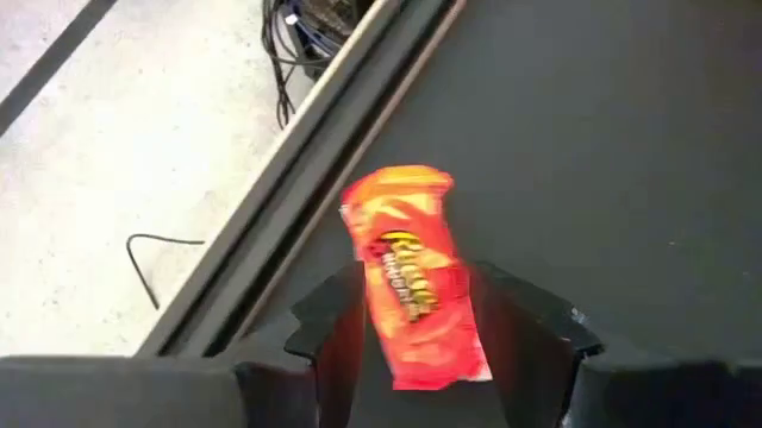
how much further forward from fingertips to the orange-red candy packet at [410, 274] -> Roughly 0.010 metres
